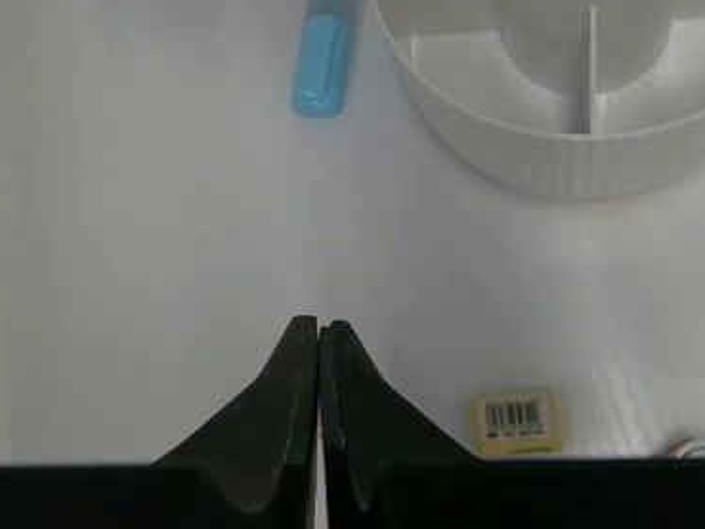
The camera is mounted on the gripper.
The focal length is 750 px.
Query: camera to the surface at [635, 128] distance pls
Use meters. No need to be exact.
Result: 0.29 meters from the camera.
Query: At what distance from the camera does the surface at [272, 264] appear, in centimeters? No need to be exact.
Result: The camera is 34 centimeters from the surface at [272, 264].
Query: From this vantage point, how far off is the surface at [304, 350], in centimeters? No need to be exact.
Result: 13 centimeters.
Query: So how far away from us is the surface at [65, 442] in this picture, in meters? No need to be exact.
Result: Roughly 0.35 meters from the viewpoint.
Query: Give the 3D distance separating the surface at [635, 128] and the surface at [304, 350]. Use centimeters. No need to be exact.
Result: About 21 centimeters.
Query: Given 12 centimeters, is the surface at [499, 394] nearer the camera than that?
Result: no
